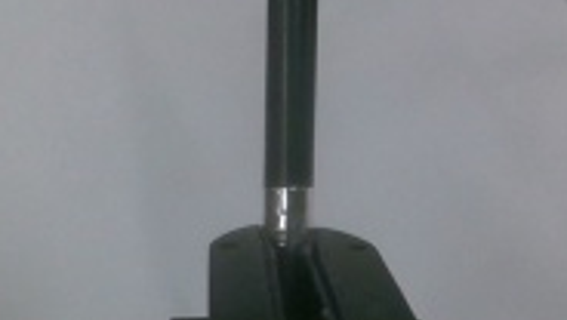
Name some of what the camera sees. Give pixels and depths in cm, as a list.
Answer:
- black pen [291,44]: 8.2 cm

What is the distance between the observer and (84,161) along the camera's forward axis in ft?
0.757

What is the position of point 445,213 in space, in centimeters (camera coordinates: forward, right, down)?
(21.5, 5.1, 1.7)

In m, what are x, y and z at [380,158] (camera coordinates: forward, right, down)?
(0.227, 0.032, 0.000)

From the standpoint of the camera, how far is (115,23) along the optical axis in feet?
0.863

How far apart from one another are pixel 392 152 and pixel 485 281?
0.052 metres

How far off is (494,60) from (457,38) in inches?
0.61

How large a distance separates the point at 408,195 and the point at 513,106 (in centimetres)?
5.0

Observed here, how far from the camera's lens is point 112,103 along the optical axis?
24.3 centimetres

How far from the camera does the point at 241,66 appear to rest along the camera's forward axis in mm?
249

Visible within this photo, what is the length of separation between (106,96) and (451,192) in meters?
0.125

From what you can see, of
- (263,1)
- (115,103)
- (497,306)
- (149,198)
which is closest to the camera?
(497,306)

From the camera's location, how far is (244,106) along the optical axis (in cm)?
24.0

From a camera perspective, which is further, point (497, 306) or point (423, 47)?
point (423, 47)

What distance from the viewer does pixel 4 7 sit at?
27.0cm

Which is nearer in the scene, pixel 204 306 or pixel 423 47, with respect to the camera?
pixel 204 306

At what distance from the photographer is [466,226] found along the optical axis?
0.213m

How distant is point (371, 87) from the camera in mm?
242
